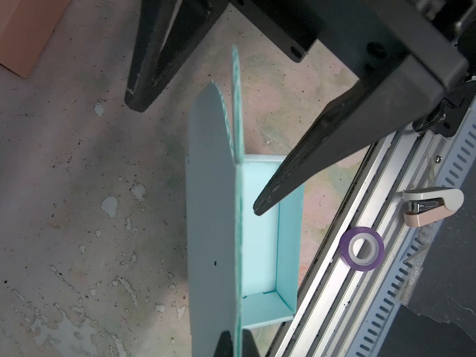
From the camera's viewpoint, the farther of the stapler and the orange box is the stapler.
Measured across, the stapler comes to 1.6 inches.
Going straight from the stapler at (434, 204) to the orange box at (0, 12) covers 19.5 inches.
